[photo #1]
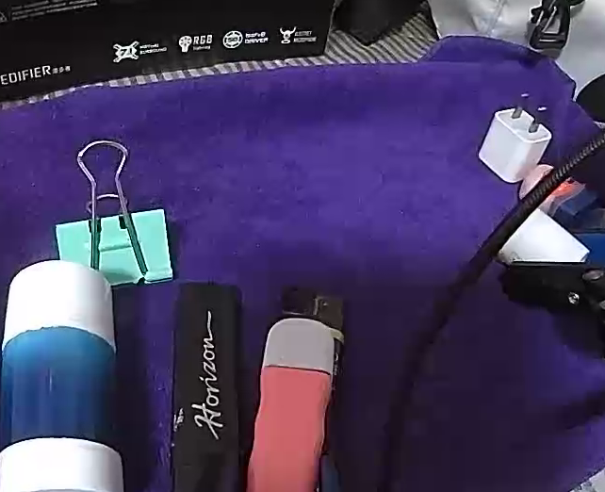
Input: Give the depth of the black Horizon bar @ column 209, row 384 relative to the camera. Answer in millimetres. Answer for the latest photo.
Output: approx. 175 mm
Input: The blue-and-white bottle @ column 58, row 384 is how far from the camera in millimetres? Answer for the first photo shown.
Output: approx. 143 mm
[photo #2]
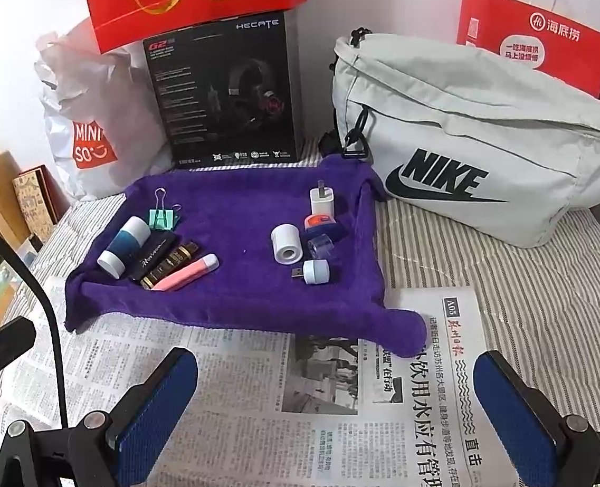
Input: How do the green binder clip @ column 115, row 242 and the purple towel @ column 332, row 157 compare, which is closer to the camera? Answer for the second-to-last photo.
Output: the green binder clip
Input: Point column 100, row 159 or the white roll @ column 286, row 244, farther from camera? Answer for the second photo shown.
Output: point column 100, row 159
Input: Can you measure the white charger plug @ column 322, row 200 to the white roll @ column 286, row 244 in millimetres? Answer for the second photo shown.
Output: approx. 75 mm
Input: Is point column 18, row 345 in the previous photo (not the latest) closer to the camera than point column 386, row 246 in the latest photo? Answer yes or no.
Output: yes
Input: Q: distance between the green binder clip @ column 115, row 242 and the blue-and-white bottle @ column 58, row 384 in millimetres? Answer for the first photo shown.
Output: approx. 72 mm
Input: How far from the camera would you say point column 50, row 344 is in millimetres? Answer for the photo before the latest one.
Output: approx. 150 mm
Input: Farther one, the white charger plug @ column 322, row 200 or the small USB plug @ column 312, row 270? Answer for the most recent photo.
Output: the white charger plug
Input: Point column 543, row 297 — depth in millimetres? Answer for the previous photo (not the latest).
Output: approx. 213 mm
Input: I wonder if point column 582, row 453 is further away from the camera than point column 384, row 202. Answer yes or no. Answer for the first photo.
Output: no
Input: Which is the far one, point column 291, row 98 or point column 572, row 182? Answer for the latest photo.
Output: point column 291, row 98
